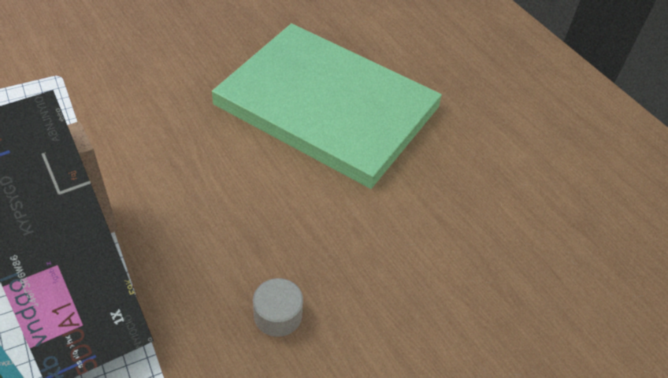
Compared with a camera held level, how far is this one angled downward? 51°
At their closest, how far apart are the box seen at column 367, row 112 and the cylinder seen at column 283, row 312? 148mm
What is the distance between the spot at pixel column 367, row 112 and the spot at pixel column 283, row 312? 259mm
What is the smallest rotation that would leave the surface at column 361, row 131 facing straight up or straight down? 0°
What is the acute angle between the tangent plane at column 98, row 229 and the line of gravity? 44°
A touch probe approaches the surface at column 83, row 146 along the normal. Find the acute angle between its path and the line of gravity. 0°
